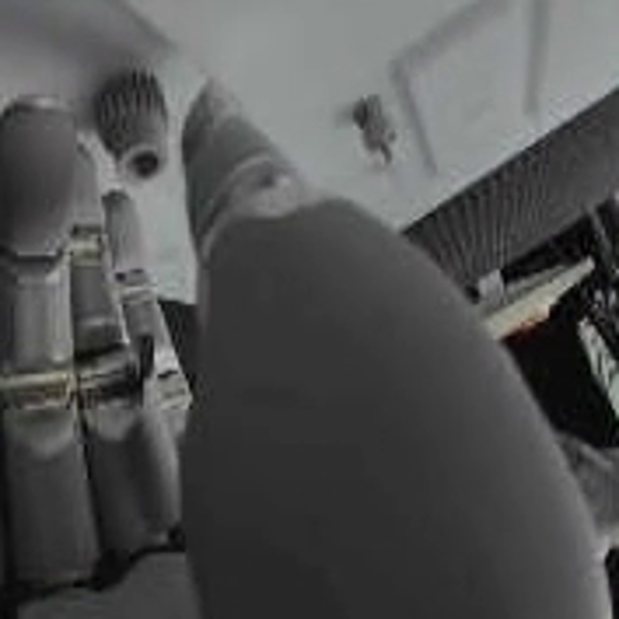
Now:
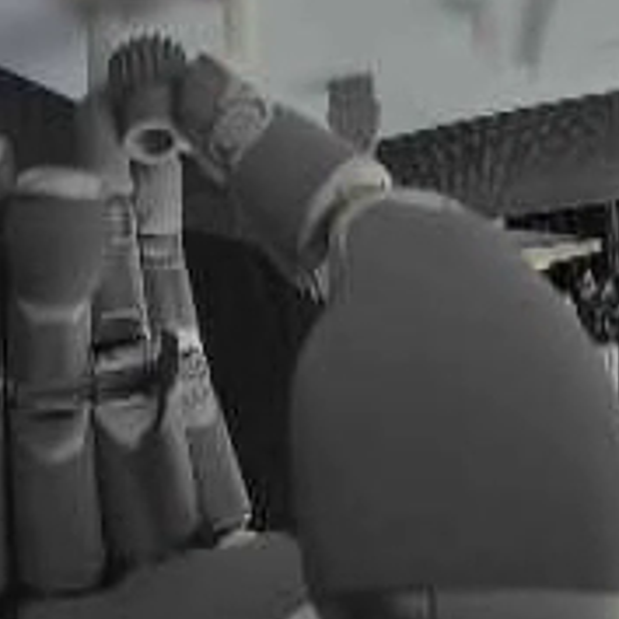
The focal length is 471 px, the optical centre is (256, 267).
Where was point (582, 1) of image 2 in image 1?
[448, 134]
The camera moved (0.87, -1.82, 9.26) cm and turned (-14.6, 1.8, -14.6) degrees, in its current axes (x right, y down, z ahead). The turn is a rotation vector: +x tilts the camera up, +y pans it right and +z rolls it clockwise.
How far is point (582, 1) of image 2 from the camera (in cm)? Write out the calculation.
In image 1: (448, 134)
Lens distortion: too large to triangulate
Depth ≈ 11.2 cm
